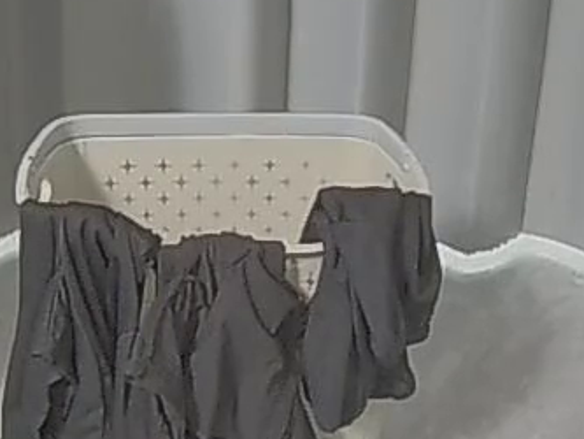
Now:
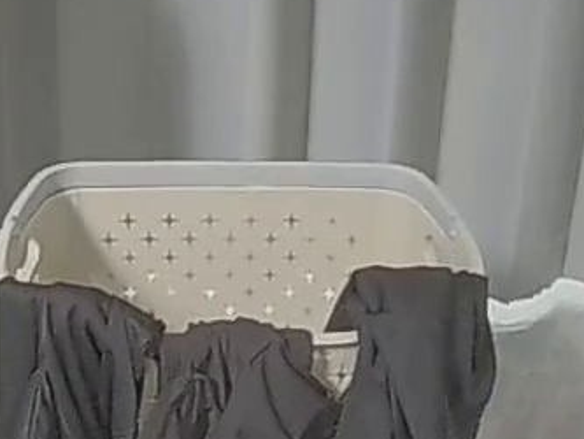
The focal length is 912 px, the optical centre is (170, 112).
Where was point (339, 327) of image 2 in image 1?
[308, 240]
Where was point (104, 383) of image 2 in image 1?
[110, 285]
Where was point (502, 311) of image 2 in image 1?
[466, 261]
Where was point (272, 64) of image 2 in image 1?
[254, 36]
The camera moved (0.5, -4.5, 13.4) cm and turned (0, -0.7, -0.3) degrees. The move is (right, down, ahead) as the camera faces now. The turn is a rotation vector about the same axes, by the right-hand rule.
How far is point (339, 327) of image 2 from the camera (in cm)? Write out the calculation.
Same point in image 1: (308, 240)
Lens distortion: small
Corrected for the turn = (308, 240) rotated by (0, 0.7, 0.3) degrees = (319, 241)
Parallax in y = 241 − 327 = -86 px
Pixels from centre = 241 − 112 = 129 px
Depth = (focal length × move down − pixels from centre × move ahead) ÷ parallax = (912 × (-4.5) − 129 × 13.4) ÷ (-86) = (-4104 − 1728.6) ÷ (-86) = -5832.6 ÷ (-86) = 67.8 cm
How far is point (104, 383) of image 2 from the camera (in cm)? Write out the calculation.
Same point in image 1: (110, 285)
Lens distortion: too large to triangulate
Depth ≈ 64.9 cm
